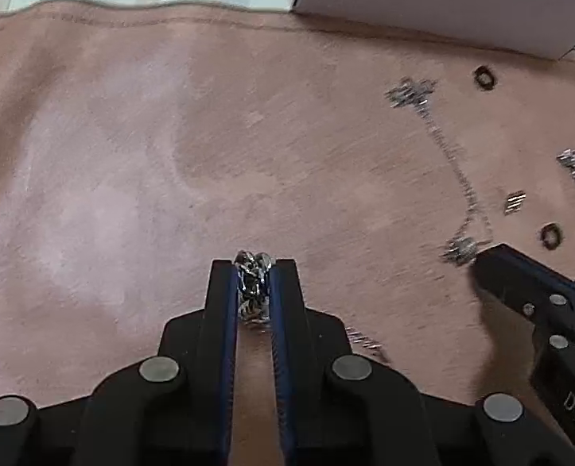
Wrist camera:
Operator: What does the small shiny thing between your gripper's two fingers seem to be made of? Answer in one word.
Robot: Metal
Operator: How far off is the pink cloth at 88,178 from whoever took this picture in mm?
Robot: 186
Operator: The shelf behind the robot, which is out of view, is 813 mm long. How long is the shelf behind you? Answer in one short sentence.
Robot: The shelf behind me is 813 mm long.
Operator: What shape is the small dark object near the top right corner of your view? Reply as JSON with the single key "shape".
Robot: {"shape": "ring"}
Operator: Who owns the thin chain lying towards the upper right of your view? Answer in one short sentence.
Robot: I can't tell from the photo who owns it.
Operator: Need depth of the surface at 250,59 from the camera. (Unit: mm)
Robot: 214
